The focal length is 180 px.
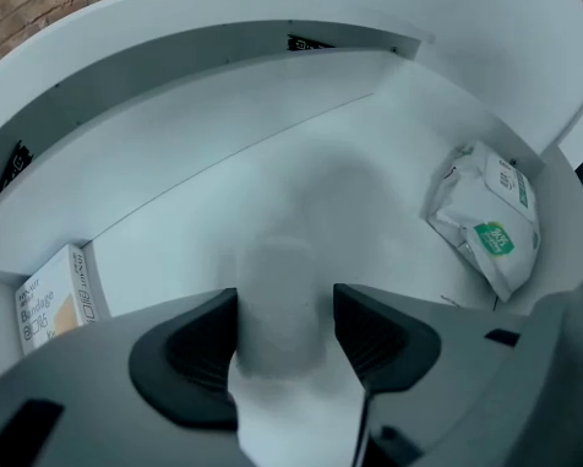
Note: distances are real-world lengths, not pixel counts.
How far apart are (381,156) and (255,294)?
0.612ft

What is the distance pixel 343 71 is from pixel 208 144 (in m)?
0.178

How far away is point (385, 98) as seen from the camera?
23.7 cm

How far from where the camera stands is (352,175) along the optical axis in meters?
0.168

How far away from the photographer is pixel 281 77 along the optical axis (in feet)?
0.414

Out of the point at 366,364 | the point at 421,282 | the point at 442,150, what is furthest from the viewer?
the point at 442,150

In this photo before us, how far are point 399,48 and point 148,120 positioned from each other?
13.66 inches

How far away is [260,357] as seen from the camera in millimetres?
107

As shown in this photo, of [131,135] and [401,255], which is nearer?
[131,135]

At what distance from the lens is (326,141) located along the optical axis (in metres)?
0.184

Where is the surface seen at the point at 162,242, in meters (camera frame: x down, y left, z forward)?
(0.010, 0.101, 0.128)

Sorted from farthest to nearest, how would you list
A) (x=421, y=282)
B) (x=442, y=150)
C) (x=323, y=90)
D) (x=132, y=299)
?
(x=442, y=150)
(x=323, y=90)
(x=421, y=282)
(x=132, y=299)

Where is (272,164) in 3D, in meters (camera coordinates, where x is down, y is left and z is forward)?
(-0.065, 0.018, 0.165)

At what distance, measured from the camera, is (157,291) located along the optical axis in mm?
114

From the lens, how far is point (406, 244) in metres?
0.143

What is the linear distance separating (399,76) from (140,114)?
1.093ft

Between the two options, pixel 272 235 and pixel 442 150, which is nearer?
pixel 272 235

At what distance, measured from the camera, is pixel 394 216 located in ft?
0.501

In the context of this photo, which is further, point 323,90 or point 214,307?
point 323,90

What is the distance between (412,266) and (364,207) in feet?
0.204

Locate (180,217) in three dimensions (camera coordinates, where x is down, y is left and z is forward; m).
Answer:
(-0.011, 0.091, 0.137)

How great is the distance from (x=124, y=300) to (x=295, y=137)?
21.8 cm

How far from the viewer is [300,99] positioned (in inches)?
6.42
